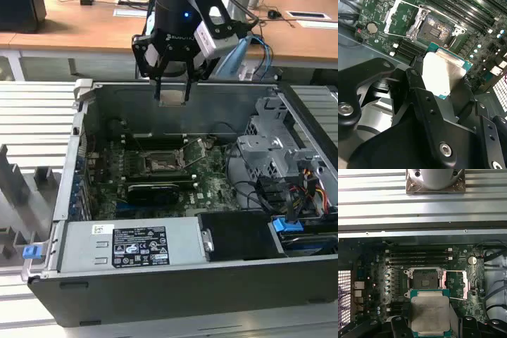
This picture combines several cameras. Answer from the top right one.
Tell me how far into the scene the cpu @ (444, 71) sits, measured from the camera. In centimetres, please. 14.8 centimetres
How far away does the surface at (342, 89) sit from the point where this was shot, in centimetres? 7.0 centimetres
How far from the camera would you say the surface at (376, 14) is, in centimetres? 29.3 centimetres
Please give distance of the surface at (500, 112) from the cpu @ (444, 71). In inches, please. 7.6 inches
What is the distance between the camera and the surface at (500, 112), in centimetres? 28.0 centimetres
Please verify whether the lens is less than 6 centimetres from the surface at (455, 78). no
